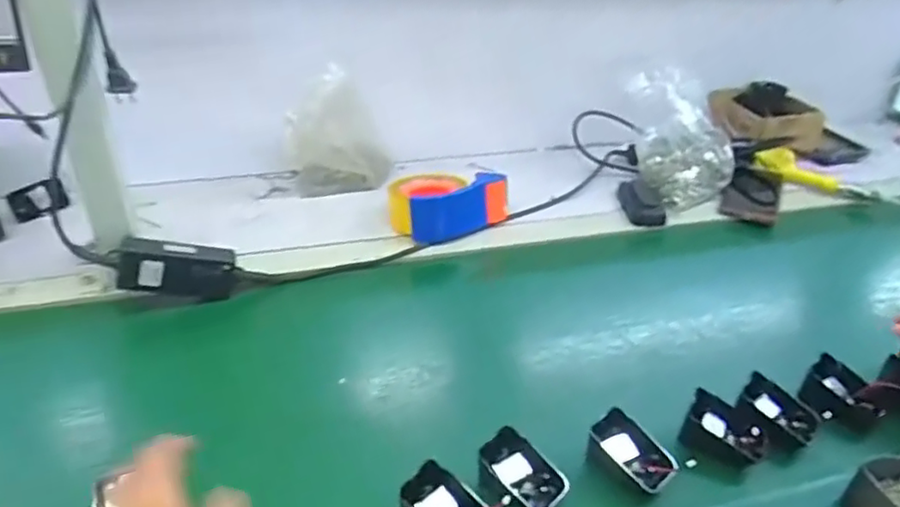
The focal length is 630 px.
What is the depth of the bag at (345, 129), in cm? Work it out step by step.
Opposite edges: (335, 63), (335, 194)
True size ≈ 18.8 cm
Apparent size = 194 − 63 = 131 px
Depth = focal length × true size / apparent size = 630 × 18.8 / 131 = 90.4 cm
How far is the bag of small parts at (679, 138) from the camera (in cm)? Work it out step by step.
Opposite edges: (640, 70), (707, 201)
True size ≈ 21.7 cm
Apparent size = √((707 − 640)² + (201 − 70)²) = 147 px
Depth = focal length × true size / apparent size = 630 × 21.7 / 147 = 93.0 cm
